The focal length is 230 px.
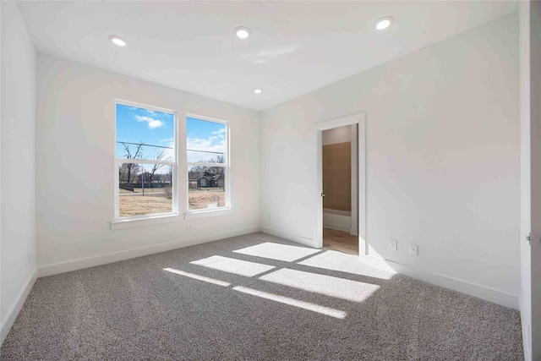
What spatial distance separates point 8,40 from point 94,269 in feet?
8.12

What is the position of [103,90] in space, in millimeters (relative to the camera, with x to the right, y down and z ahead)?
(-2240, -1214, 3039)

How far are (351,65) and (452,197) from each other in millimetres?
1927

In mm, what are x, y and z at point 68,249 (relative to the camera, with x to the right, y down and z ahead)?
(-2485, 854, 2791)

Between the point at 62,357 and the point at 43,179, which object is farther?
the point at 43,179

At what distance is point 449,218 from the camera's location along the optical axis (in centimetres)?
236

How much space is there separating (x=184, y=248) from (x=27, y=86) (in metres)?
2.69

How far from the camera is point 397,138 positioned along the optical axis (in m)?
2.73

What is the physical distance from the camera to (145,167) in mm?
3477

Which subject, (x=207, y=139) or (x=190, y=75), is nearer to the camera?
(x=190, y=75)

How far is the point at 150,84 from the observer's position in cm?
343

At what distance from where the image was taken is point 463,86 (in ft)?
7.39

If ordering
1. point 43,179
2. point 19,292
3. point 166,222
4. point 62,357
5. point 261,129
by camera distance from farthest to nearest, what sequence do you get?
point 261,129, point 166,222, point 43,179, point 19,292, point 62,357

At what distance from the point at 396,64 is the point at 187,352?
11.5 feet

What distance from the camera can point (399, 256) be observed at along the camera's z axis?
8.98 feet

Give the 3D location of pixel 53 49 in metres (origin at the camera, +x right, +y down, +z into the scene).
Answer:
(-2.45, -1.48, 2.55)

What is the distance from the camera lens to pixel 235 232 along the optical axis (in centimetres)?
443

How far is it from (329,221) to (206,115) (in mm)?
3554

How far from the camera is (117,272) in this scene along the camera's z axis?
276 cm

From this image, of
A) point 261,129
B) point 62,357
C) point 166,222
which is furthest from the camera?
point 261,129

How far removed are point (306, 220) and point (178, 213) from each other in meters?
2.14

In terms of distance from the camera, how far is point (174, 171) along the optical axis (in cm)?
373

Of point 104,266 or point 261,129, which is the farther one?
point 261,129
